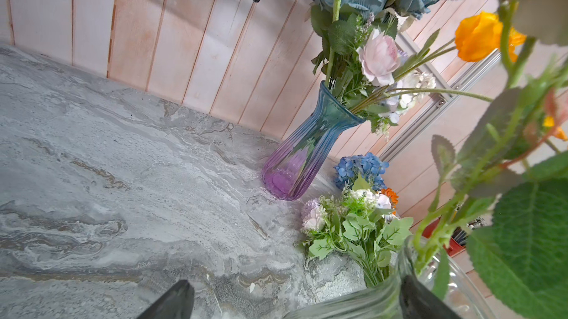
Operator: How far is the leaf at pixel <544, 300> displaced sideways from the gripper fingers?
Robot: Right by 9.0 cm
Operator: fingertips—the tall vase at pixel <293, 164> distance?
Robot: 31.1 cm
